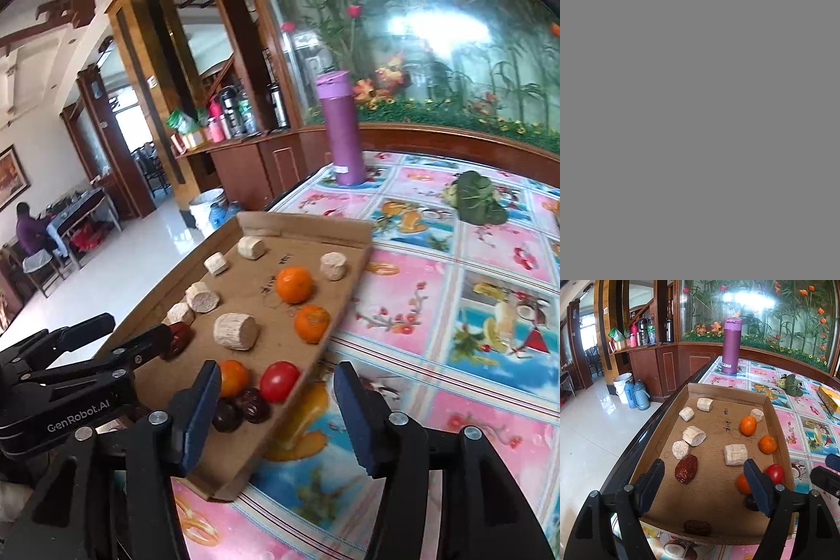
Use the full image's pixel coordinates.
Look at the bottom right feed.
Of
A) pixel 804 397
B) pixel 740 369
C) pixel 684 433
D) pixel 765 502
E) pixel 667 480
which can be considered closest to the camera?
pixel 765 502

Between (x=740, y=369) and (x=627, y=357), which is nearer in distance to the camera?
(x=740, y=369)

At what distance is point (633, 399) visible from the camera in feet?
4.895

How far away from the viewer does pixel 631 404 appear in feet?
5.081

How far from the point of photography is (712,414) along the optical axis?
281mm

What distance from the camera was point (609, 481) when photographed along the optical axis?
166 mm

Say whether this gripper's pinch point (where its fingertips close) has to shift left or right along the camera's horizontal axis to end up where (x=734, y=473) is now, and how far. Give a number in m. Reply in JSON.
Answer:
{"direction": "right", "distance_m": 0.048}

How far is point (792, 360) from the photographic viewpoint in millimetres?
978

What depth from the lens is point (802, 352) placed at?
95.4 cm

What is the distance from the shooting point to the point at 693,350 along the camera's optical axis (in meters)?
1.260

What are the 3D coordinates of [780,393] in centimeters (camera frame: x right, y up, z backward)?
(26.5, 9.1, -37.8)

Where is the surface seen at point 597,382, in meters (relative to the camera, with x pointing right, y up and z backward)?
(-2.635, 0.991, -2.557)

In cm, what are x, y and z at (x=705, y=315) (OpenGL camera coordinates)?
(4.5, 107.3, -104.7)

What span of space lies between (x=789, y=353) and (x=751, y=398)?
122.7 cm

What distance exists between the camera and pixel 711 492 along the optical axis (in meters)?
0.160

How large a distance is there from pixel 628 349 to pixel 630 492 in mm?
1718

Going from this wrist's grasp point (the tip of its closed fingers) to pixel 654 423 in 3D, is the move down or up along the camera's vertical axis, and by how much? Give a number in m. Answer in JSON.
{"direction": "up", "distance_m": 0.033}

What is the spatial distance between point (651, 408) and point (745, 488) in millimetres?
1595

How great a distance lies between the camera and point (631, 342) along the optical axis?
1.296 m

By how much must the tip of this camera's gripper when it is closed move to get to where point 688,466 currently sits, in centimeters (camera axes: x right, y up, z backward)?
(-1.9, -2.2, -3.7)

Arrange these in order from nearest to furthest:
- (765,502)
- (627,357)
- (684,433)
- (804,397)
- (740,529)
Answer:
(765,502)
(740,529)
(684,433)
(804,397)
(627,357)

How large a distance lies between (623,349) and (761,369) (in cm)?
168.6

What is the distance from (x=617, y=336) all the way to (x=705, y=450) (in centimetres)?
186.5

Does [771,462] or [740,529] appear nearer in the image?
[740,529]

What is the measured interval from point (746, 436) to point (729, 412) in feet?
0.244

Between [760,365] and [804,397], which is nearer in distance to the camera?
[804,397]

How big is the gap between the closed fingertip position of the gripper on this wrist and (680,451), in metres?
0.072
